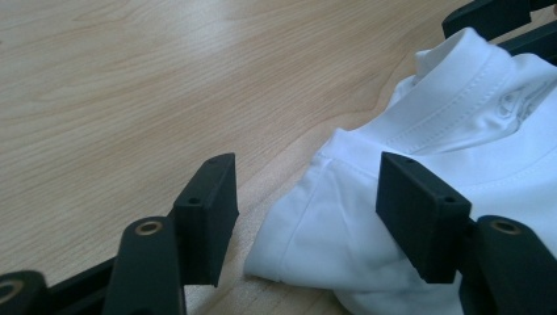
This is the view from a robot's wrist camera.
the spot at pixel <506, 75> observed depth - 10.6 cm
the spot at pixel <89, 290> observed depth - 6.4 cm
the spot at pixel <259, 114> observed depth - 15.4 cm
